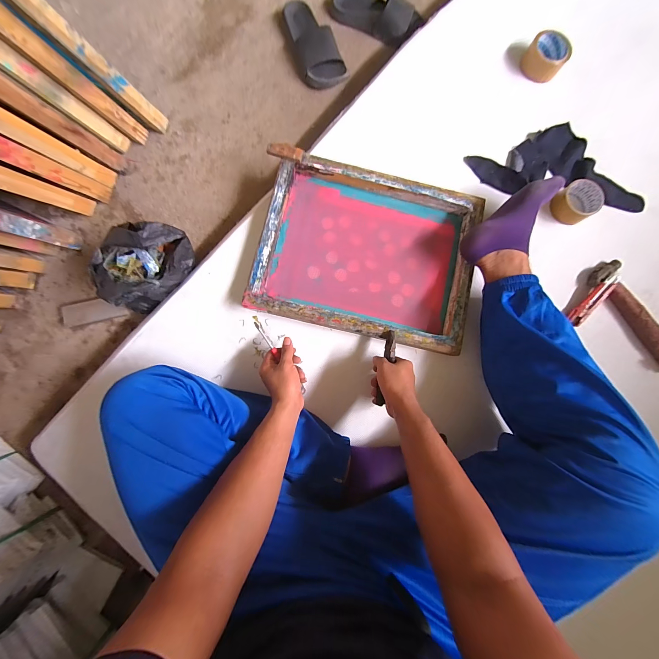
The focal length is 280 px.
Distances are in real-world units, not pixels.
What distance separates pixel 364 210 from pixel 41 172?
64.5cm

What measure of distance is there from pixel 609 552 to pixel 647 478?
10.6 centimetres

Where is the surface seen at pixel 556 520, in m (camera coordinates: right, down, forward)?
(0.316, 0.266, 0.394)

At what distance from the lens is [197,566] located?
1.037 ft

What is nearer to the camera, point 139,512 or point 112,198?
point 139,512

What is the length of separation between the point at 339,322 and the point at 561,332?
38.2cm

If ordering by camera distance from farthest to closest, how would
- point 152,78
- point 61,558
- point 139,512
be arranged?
point 152,78 → point 61,558 → point 139,512

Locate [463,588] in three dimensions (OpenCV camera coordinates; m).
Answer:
(0.140, 0.272, 0.298)

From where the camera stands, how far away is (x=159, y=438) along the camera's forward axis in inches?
16.63

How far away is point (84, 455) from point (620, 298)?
1157 mm

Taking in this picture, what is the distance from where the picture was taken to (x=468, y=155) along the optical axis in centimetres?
66.6

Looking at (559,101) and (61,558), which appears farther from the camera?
(559,101)

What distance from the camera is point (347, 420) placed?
1.926 feet

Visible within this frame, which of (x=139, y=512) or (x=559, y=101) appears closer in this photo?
(x=139, y=512)

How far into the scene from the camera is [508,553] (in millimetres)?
309

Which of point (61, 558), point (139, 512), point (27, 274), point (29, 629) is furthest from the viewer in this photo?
point (27, 274)

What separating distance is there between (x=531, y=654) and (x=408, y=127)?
874 mm

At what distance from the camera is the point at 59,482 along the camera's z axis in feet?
1.837

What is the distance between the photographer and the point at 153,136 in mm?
720

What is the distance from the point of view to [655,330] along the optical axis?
0.577 meters

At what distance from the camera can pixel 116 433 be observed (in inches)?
16.51

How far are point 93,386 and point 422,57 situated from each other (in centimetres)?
105.9

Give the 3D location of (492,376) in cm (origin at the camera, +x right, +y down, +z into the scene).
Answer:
(31.5, 9.1, 54.9)
